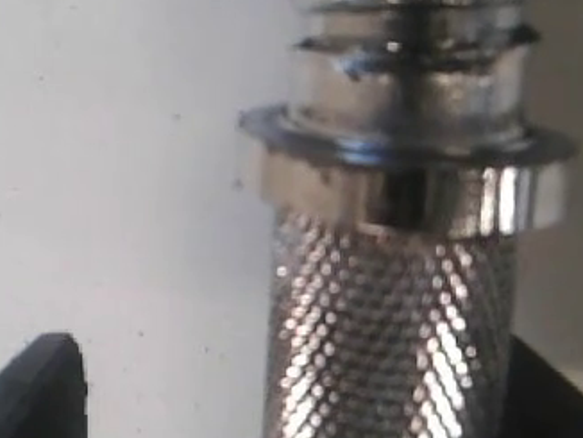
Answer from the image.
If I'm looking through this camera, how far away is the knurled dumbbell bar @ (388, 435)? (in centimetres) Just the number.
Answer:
8.7
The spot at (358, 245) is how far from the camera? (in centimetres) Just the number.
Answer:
8.4
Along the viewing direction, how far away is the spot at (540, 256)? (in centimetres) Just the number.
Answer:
14.0
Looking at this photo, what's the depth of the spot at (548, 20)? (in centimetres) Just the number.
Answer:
13.1
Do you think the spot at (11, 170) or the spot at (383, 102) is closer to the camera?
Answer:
spot at (383, 102)
